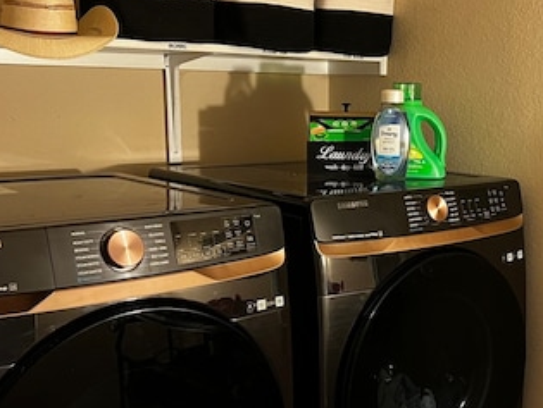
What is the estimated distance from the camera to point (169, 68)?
2092 mm

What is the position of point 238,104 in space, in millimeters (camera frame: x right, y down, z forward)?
(-85, -271, 2227)

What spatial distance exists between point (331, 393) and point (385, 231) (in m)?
0.33

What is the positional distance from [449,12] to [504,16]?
175mm

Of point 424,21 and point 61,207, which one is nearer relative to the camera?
point 61,207

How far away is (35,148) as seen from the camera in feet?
6.39

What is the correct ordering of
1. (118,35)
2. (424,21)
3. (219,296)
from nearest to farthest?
(219,296) < (118,35) < (424,21)

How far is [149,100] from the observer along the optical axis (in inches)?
82.1

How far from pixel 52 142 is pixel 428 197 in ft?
2.97

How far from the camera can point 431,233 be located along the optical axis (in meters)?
1.61

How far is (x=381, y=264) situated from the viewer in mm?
1541

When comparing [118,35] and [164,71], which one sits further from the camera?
[164,71]

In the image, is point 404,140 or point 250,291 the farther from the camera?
point 404,140

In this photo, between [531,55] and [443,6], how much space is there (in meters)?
0.31

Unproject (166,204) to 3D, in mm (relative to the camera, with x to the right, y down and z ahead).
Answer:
(-180, 1, 1440)

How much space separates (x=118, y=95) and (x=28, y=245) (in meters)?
0.92

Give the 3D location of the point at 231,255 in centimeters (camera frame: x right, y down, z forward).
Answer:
(-6, 9, 136)

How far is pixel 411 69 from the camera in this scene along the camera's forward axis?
6.95 ft

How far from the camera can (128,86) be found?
2052 millimetres

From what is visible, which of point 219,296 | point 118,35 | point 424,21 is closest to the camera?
point 219,296

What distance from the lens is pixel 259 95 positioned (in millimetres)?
2266

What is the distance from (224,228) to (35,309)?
332 mm

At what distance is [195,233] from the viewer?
1.33 metres
